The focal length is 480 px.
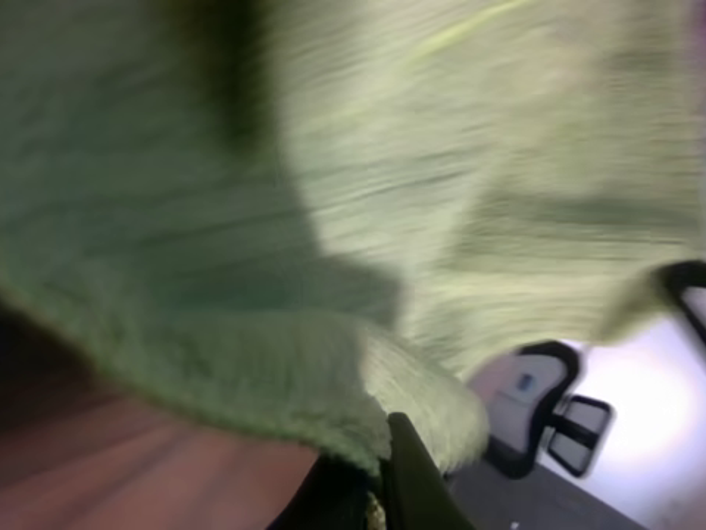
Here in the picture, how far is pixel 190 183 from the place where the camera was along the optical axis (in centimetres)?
8.3

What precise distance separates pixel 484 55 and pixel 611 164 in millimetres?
109

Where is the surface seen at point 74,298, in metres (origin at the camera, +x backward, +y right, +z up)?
(-0.070, -0.040, -0.005)

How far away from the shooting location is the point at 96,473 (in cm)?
9.0

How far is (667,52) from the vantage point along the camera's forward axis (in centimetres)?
19.7

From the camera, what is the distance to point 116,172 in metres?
0.07

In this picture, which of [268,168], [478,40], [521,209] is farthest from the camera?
[521,209]

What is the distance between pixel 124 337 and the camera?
0.08 metres

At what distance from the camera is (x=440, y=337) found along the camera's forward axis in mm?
208

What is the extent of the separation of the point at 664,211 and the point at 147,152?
0.745 feet

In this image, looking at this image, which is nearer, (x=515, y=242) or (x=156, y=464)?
(x=156, y=464)

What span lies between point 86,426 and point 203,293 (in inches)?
1.16

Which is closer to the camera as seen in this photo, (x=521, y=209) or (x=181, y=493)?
(x=181, y=493)

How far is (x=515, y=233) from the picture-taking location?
0.21m

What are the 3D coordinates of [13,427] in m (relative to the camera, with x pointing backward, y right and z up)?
(-0.071, -0.049, -0.024)

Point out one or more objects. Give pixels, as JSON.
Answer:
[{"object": "cloth", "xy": [339, 192]}]

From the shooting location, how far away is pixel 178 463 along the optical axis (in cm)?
10.9

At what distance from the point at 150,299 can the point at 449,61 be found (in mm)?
103
